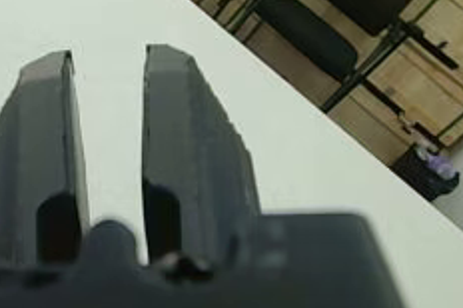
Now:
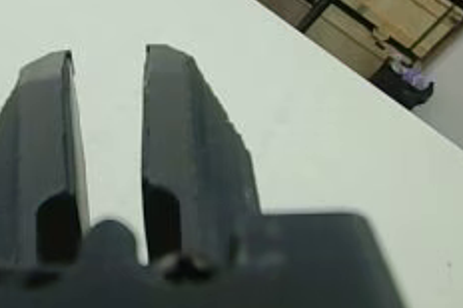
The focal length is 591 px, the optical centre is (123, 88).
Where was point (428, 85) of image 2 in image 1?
[453, 174]
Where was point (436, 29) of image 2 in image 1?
out of view
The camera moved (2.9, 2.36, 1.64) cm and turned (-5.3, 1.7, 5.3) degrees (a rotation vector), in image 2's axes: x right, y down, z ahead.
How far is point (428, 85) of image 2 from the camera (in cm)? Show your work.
Match in image 1: (453, 174)
Lens distortion: small
With the camera's turn undone = (453, 174) rotated by (5.3, -1.7, -5.3) degrees = (432, 89)
Parallax in x = 432 - 428 = 4 px, too small to triangulate
Depth ~ 271.3 cm
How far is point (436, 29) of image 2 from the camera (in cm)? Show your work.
Match in image 1: out of view, so can't triangulate
Depth ~ 279.3 cm
